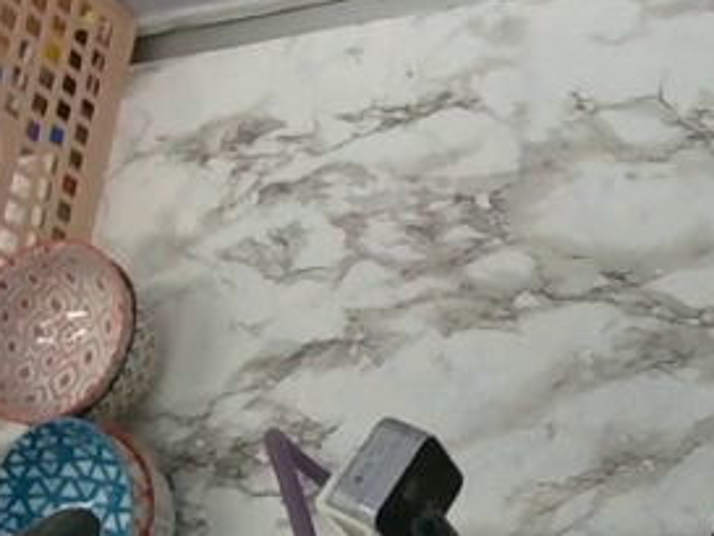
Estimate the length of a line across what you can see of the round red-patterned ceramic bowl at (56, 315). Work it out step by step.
Physical size ≈ 11.2 cm
Edge pixels: (52, 241), (52, 417)
Size in the image = 417 − 241 = 176 px
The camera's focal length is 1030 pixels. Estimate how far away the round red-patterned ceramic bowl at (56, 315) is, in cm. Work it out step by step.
Distance from the camera = focal length × physical size / size in the image = 1030 × 11.2 / 176 = 65.5 cm
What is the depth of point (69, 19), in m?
0.733
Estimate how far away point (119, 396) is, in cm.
63.3
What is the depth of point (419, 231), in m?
0.633
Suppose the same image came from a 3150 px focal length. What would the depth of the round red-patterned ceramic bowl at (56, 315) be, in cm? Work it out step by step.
Distance from the camera = focal length × physical size / size in the image = 3150 × 11.2 / 176 = 200.5 cm
